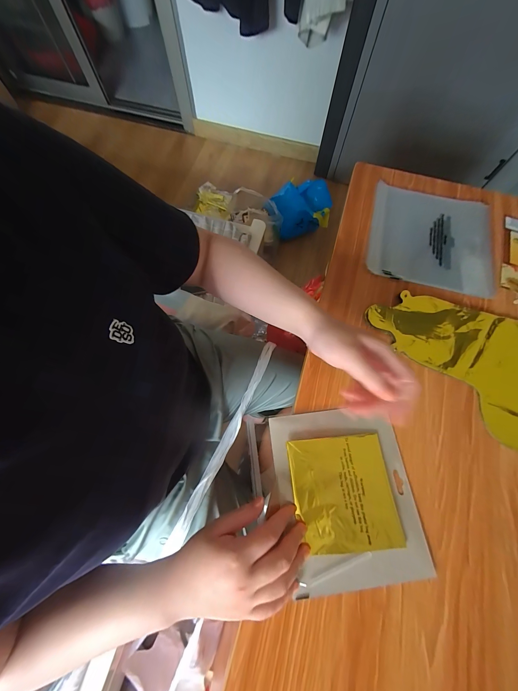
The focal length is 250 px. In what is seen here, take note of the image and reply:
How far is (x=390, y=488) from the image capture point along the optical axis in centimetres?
30.8

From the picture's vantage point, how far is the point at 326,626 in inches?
10.48

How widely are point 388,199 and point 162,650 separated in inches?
46.51

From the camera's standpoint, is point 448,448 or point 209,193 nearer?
point 448,448

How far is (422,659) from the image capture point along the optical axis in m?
0.255

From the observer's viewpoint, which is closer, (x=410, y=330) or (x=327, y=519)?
(x=327, y=519)

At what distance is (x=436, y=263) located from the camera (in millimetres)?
415

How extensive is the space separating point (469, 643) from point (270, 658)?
20.7 cm

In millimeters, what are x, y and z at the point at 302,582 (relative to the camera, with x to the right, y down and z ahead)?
(48, 261, 273)

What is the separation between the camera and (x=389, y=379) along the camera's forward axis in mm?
237

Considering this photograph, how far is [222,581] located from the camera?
242mm

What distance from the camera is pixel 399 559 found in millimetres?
281

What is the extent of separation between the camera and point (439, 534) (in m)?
0.294

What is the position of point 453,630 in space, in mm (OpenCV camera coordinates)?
(206, 301, 263)

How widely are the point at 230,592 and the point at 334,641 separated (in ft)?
0.433

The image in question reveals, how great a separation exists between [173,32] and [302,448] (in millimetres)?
1884

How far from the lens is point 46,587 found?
0.657ft

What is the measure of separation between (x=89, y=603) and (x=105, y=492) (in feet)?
0.483

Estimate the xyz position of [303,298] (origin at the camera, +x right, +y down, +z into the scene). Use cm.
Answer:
(5.4, -5.8, 30.5)

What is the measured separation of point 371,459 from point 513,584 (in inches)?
7.48

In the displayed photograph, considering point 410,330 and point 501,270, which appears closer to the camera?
point 410,330

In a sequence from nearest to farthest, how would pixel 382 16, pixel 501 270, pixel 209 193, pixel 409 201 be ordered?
pixel 501 270 → pixel 409 201 → pixel 382 16 → pixel 209 193

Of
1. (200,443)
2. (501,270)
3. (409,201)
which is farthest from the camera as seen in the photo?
(200,443)
